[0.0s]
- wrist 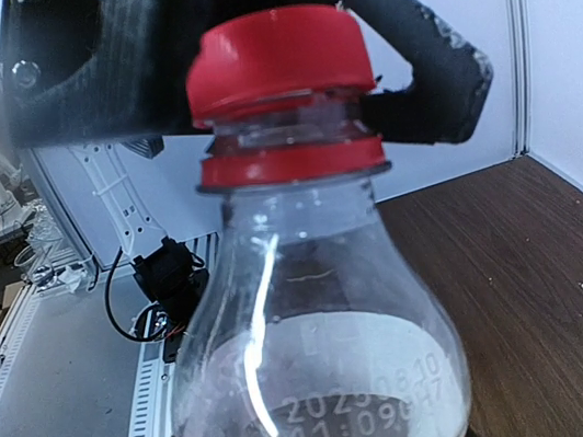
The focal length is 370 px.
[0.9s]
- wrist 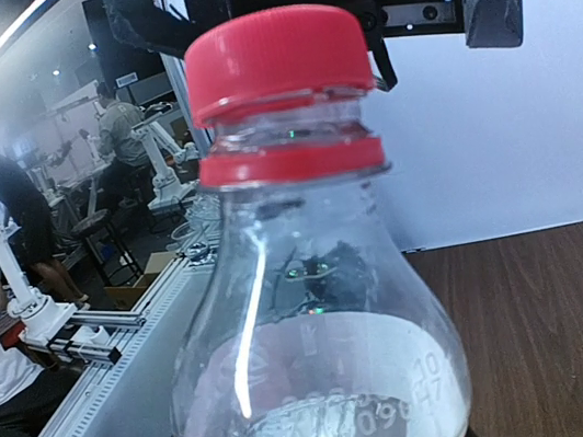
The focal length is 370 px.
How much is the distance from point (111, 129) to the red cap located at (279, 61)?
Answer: ~142.1 in.
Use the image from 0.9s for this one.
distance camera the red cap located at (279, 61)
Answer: ~1.8 in.
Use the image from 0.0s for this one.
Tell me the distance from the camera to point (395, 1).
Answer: ~2.5 in.
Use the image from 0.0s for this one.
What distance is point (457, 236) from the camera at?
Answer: ~22.4 in.
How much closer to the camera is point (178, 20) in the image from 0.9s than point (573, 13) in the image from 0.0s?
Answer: 14.1 in.
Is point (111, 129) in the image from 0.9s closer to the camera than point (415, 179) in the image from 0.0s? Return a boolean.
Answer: False
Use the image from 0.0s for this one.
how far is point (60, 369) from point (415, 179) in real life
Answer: ~30.8 in.
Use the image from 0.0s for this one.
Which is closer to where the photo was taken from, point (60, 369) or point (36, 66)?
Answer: Point (36, 66).
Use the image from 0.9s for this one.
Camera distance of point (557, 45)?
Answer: ~18.4 in.
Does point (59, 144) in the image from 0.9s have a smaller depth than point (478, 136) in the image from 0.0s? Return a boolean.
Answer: False
